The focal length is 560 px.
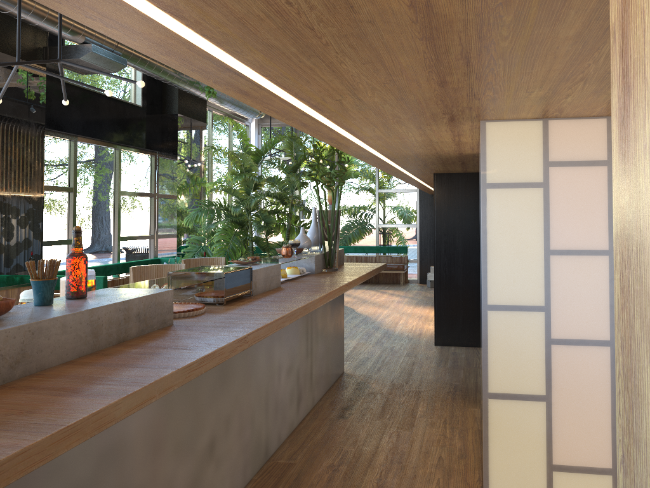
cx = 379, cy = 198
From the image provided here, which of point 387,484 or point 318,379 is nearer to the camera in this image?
point 387,484

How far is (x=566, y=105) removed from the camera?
8.65 feet

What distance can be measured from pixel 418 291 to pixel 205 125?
17.3ft

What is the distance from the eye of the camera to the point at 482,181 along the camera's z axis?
3037mm

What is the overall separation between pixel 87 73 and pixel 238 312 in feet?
18.9

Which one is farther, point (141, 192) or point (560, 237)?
point (141, 192)

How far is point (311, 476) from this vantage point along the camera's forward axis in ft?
10.8

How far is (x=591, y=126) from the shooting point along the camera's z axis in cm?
295

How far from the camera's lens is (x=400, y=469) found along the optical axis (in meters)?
3.36

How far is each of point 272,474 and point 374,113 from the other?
2.19 metres

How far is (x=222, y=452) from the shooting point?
9.45 feet

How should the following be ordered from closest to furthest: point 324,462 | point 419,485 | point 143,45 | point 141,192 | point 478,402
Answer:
1. point 143,45
2. point 419,485
3. point 324,462
4. point 478,402
5. point 141,192

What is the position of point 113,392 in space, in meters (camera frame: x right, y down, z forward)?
(-0.69, 0.51, 1.48)

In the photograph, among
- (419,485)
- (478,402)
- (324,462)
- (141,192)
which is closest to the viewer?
(419,485)

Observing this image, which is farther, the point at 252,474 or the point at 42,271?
the point at 252,474

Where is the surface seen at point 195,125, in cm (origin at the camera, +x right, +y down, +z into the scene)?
(-330, -132, 1012)

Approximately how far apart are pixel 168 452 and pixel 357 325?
5597 millimetres

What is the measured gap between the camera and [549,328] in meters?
2.95

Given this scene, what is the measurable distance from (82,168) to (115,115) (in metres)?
0.99

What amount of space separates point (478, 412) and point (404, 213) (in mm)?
8870

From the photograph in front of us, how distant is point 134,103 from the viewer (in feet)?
29.3

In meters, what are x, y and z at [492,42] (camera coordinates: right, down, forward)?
(0.34, -0.47, 1.69)

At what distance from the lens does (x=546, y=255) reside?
297 centimetres
